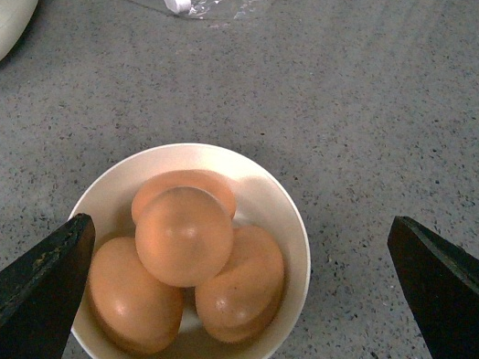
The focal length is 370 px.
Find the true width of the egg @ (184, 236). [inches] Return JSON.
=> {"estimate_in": 1.6}
